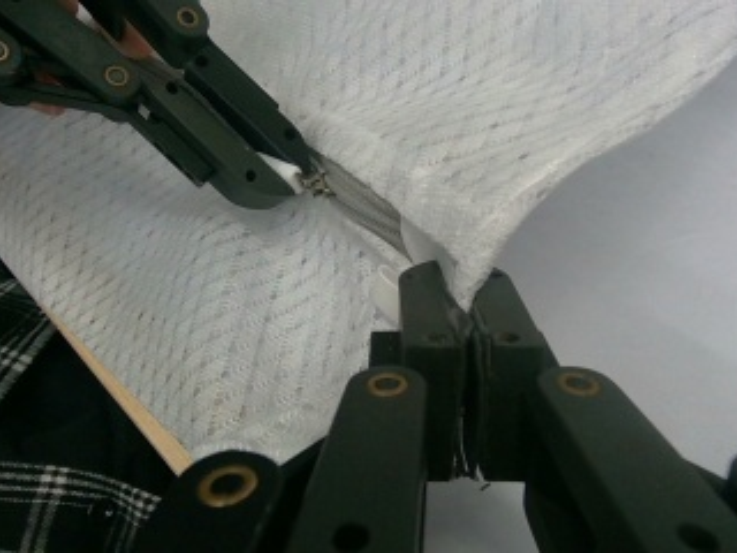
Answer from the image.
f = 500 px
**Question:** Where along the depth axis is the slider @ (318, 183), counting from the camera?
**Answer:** 6.2 in

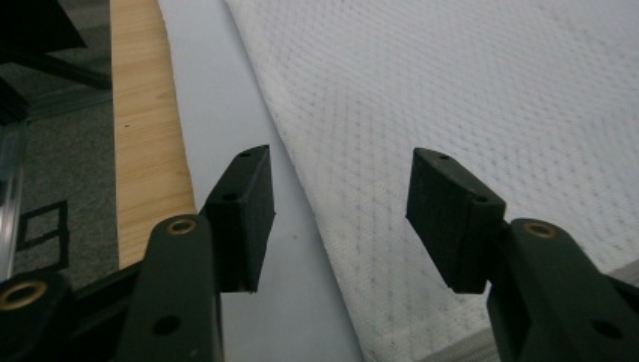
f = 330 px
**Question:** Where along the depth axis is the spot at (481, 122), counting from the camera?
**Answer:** 6.4 in

